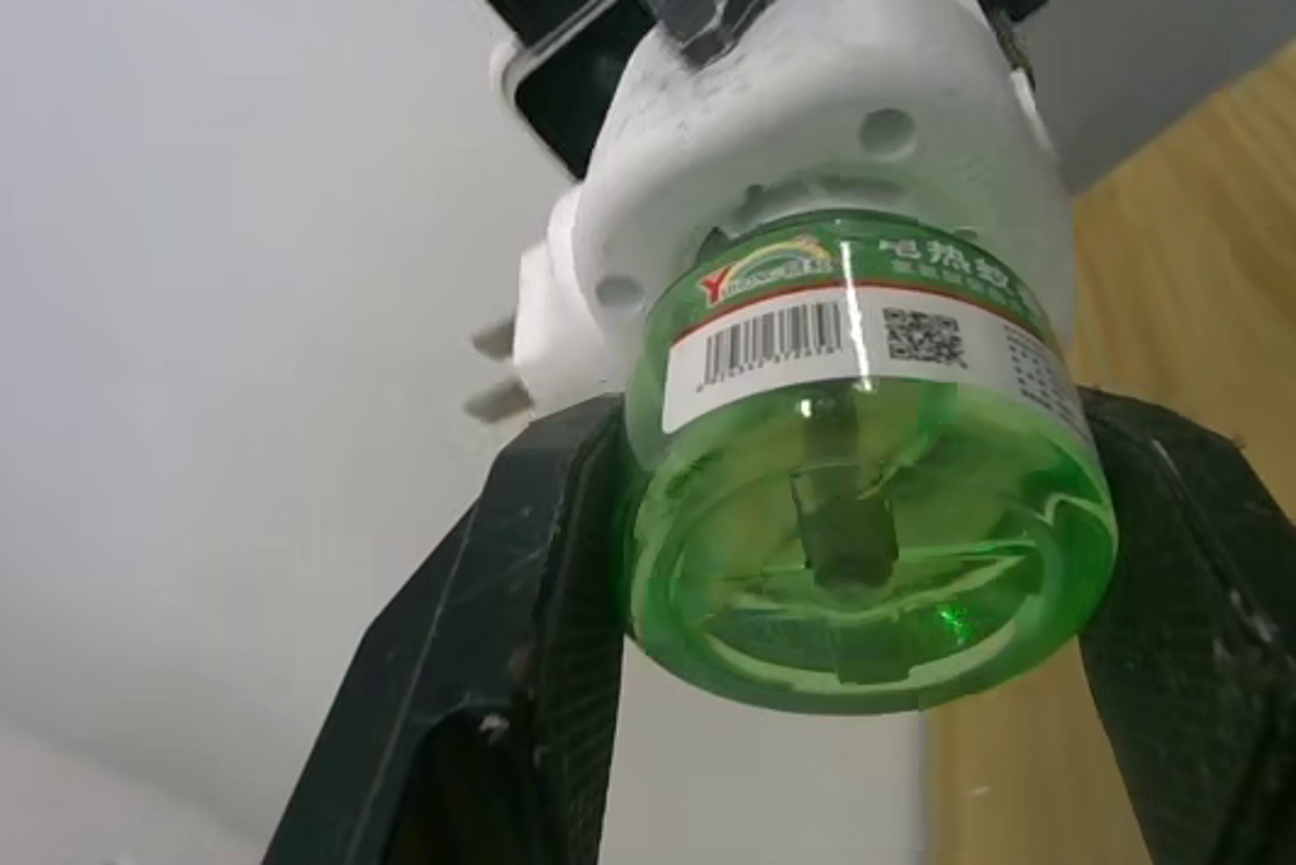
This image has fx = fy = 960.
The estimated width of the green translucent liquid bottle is 36 mm.
